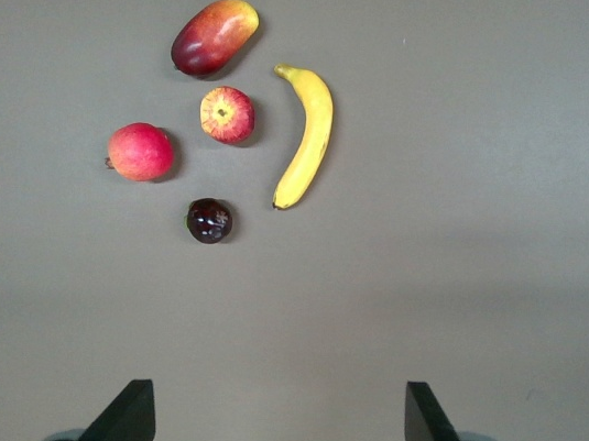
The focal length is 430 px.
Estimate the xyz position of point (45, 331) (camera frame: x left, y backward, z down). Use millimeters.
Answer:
(376, -642, 168)

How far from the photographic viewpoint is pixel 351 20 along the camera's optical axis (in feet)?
1.889

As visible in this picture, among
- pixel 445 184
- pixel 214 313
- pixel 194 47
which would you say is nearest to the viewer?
pixel 194 47

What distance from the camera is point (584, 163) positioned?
56.5 centimetres

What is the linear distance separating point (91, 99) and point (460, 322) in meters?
0.608

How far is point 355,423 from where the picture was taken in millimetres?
618

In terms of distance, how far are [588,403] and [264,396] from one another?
1.551 ft

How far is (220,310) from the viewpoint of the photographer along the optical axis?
620 mm

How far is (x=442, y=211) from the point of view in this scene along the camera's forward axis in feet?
1.919

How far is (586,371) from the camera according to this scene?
1.923ft

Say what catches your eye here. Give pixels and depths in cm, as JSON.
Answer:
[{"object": "fruits", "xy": [209, 221], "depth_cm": 55.7}]

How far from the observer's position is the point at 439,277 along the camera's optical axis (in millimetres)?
592

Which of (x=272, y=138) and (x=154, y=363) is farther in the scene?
(x=154, y=363)

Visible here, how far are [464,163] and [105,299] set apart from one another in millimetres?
550

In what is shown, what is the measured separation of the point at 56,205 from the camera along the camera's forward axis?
625 millimetres

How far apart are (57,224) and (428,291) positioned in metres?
0.544

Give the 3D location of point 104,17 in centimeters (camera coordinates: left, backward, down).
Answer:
(25.9, -59.9, -27.7)

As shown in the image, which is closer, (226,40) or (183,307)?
(226,40)
